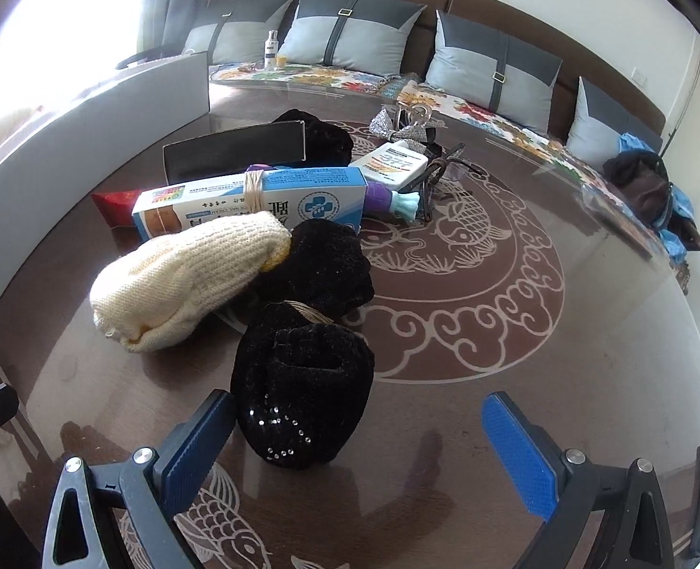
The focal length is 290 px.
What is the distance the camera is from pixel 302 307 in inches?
4.60

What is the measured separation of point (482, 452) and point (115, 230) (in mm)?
289

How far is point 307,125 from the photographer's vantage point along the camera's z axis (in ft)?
0.723

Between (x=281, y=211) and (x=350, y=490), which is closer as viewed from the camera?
(x=350, y=490)

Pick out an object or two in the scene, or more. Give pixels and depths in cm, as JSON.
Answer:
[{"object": "black sequinned velvet pouch", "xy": [305, 390], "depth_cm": 9.0}, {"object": "white bottle", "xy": [393, 164], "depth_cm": 24.3}, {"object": "cream knitted hat", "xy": [185, 276], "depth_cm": 11.2}, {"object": "black box", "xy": [233, 148], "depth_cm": 17.3}, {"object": "blue-and-white box", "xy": [309, 194], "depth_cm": 15.5}, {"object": "silver bow", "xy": [390, 125], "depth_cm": 29.1}]

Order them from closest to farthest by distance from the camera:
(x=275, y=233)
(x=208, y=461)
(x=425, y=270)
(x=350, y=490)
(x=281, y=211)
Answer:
(x=208, y=461) < (x=350, y=490) < (x=275, y=233) < (x=281, y=211) < (x=425, y=270)

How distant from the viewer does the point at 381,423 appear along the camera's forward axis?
12.1 cm

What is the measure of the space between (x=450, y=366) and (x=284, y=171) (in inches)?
5.69

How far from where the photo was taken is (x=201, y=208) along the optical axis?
5.65 inches

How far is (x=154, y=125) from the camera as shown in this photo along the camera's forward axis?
0.256 metres

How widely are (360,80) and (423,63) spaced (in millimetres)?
391

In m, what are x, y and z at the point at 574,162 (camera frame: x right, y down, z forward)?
(0.838, -0.487, 0.794)

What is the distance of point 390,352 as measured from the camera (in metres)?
0.145

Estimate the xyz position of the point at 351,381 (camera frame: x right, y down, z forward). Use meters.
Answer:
(0.000, 0.031, 0.091)

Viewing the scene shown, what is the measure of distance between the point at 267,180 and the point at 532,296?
0.198 m

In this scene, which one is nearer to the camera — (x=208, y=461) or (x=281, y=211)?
(x=208, y=461)

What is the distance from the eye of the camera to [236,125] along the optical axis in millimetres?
306

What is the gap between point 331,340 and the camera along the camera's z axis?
0.097 metres
